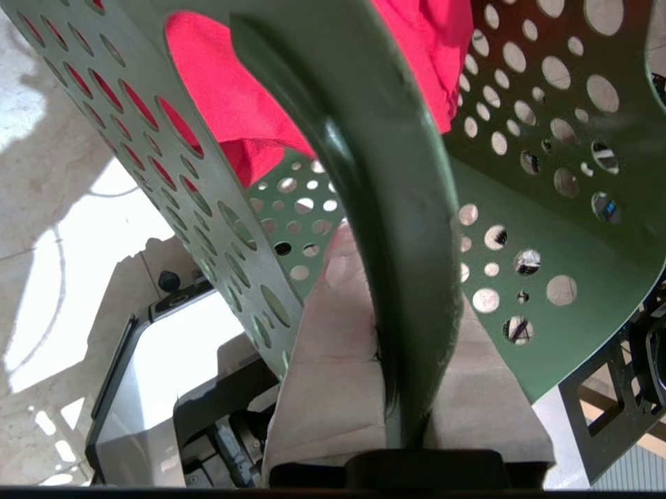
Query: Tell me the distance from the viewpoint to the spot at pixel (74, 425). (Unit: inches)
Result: 27.2 inches
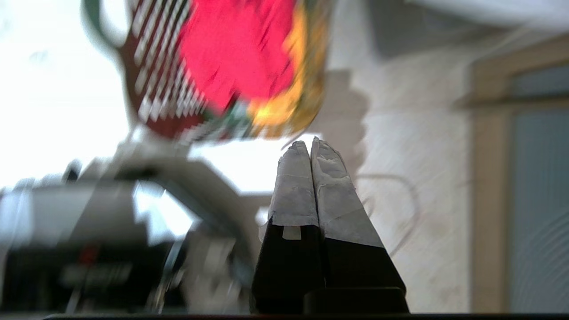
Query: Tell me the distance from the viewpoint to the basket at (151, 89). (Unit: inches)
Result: 17.3 inches
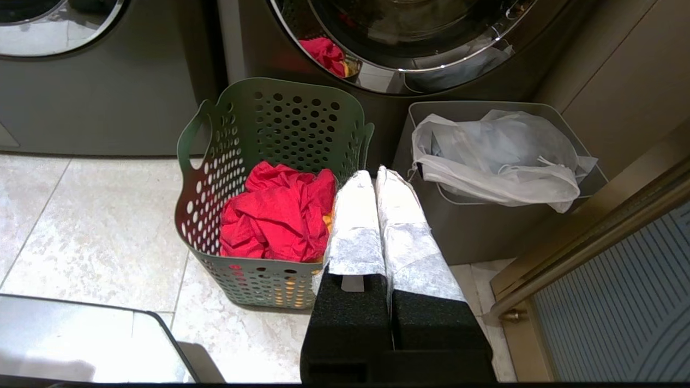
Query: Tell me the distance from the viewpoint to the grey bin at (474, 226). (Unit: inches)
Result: 26.9 inches
